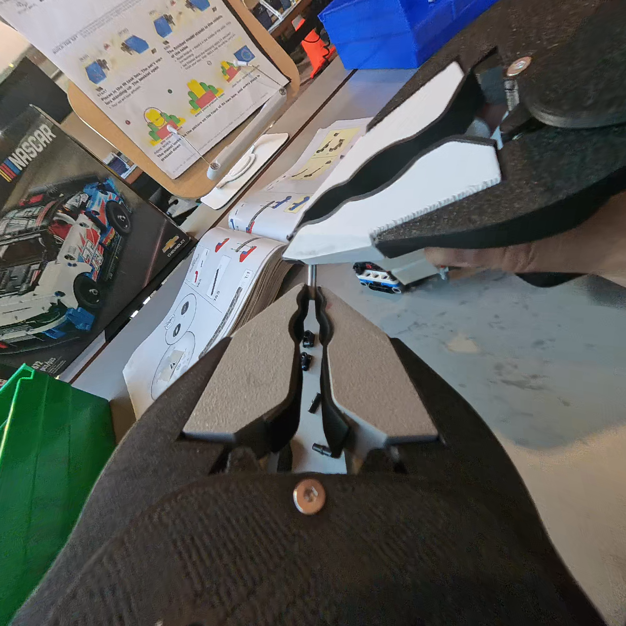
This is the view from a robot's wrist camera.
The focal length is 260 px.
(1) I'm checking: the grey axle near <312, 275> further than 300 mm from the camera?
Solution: Nope
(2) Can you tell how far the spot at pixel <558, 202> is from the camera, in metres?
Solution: Roughly 0.063 m
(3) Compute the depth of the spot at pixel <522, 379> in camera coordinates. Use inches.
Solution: Roughly 5.8 in
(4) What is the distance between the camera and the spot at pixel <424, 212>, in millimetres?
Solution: Roughly 86 mm
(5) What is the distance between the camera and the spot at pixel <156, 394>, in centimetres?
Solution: Roughly 29.9 cm
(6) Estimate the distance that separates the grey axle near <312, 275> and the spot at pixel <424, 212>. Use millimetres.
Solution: Roughly 69 mm
